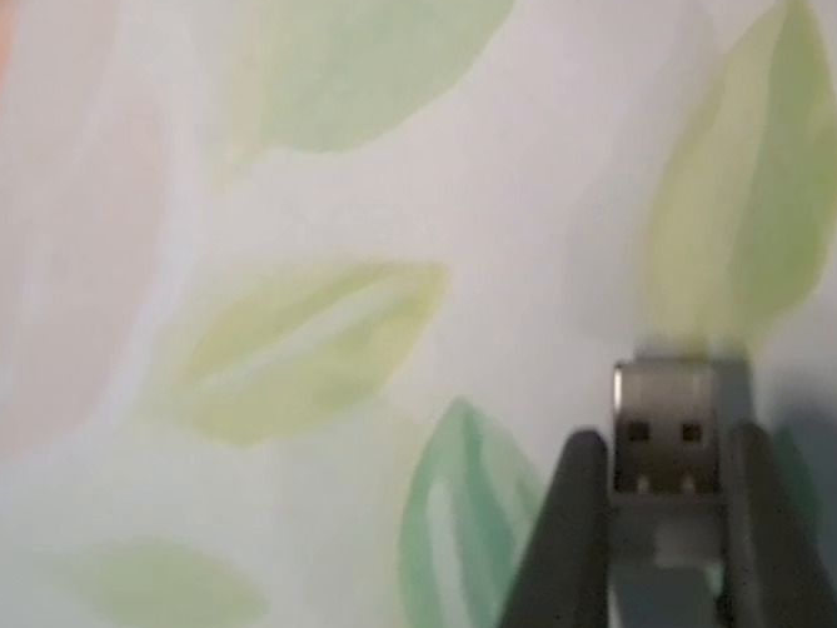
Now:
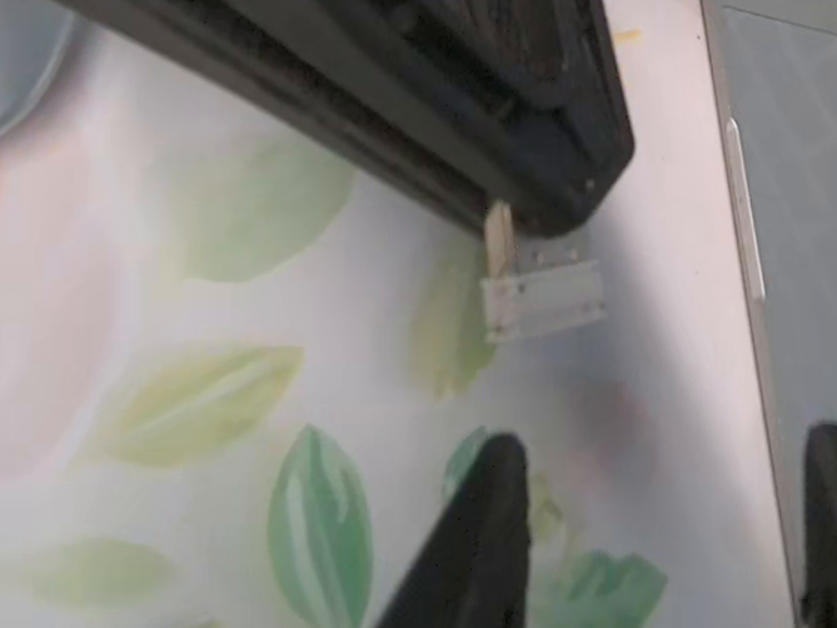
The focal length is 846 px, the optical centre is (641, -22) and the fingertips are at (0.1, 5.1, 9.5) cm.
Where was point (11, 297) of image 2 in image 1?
[35, 179]
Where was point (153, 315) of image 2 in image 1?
[219, 210]
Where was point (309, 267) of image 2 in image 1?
[455, 125]
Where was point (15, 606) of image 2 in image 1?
[66, 618]
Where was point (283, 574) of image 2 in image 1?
out of view
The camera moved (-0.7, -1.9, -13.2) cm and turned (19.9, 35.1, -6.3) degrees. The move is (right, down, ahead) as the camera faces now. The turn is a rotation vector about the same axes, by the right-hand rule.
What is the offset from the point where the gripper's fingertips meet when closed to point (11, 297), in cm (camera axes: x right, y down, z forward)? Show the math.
Same point in image 1: (35, 179)
Lens distortion: small
With the camera's turn undone = (35, 179) rotated by (-19.9, -35.1, 6.3) degrees = (-2759, 1040)
Disparity in x = -2759 - 11 = -2770 px
Pixels from centre = -2759 - 641 = -3400 px
Depth = (focal length * move right - pixels from centre * move ahead) / disparity = (846 * (-0.7) - (-3400) * (-13.2)) / (-2770) = (-592.2 - 44880) / (-2770) = -45472.2 / (-2770) = 16.4 cm
Right of the camera ~ -12.3 cm
Down from the camera ~ 5.8 cm
Offset = (right, down, depth) - fingertips = (-12.3, 5.8, 16.4) - (0.1, 5.1, 9.5) = (-12.4, 0.7, 6.9) cm
Is that point where the fingertips would close? no
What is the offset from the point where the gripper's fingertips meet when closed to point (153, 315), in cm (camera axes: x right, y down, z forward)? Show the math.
Same point in image 1: (219, 210)
Lens distortion: small
With the camera's turn undone = (219, 210) rotated by (-19.9, -35.1, 6.3) degrees = (-1472, 925)
Disparity in x = -1472 - 153 = -1625 px
Pixels from centre = -1472 - 641 = -2113 px
Depth = (focal length * move right - pixels from centre * move ahead) / disparity = (846 * (-0.7) - (-2113) * (-13.2)) / (-1625) = (-592.2 - 27891.6) / (-1625) = -28483.8 / (-1625) = 17.5 cm
Right of the camera ~ -10.2 cm
Down from the camera ~ 6.5 cm
Offset = (right, down, depth) - fingertips = (-10.2, 6.5, 17.5) - (0.1, 5.1, 9.5) = (-10.3, 1.4, 8.0) cm
Is that point where the fingertips would close? no
